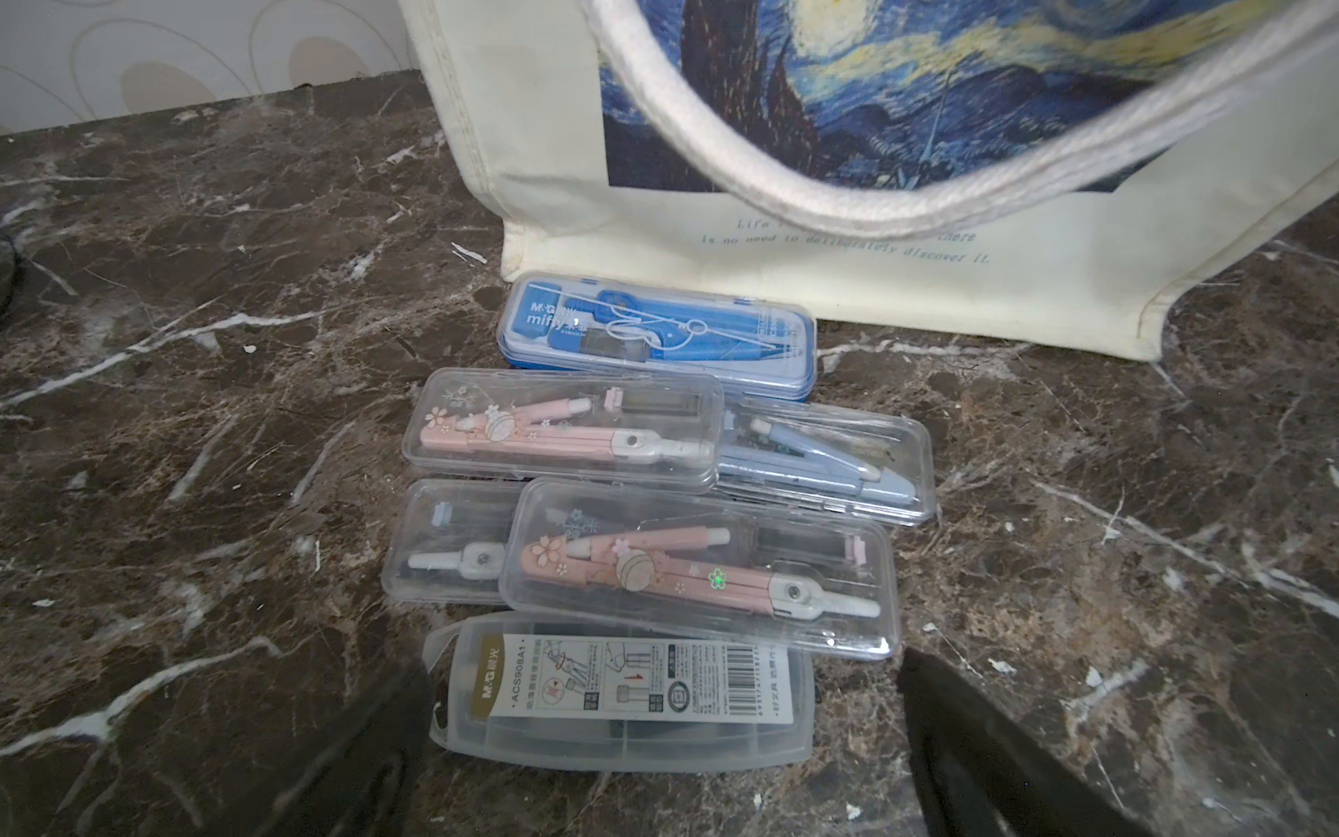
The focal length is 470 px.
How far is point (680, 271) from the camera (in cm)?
25.0
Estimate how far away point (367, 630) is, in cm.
18.6
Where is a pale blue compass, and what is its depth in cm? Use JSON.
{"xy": [826, 457], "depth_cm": 21.1}
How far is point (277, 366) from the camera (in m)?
0.24
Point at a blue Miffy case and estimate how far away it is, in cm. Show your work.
Position in the image: (655, 333)
Endpoints: (501, 316), (815, 354)
Apparent size = √((815 - 501)² + (354 - 316)²) = 316 px
Real size ≈ 15.8 cm
Distance = focal length · real size / apparent size = 470 · 15.8 / 316 = 23.5 cm
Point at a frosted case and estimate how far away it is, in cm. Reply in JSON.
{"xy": [623, 695], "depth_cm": 16.1}
